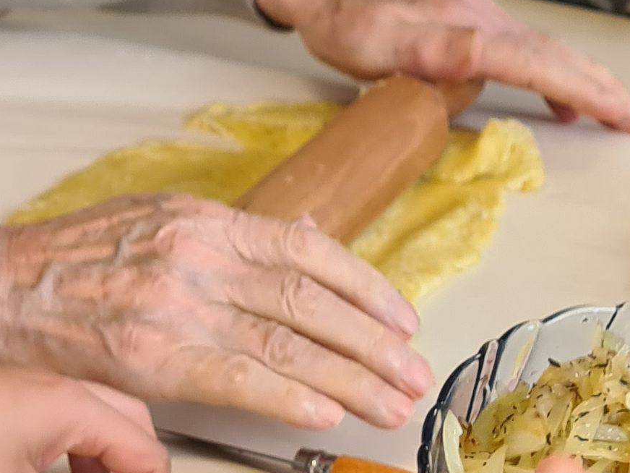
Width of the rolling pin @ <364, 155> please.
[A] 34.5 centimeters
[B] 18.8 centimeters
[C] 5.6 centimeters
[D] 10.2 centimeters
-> C
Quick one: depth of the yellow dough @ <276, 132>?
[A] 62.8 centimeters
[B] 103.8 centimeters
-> B
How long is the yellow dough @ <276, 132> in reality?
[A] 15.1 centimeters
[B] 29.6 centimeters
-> B
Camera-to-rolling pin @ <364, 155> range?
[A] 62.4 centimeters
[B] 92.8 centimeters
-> B
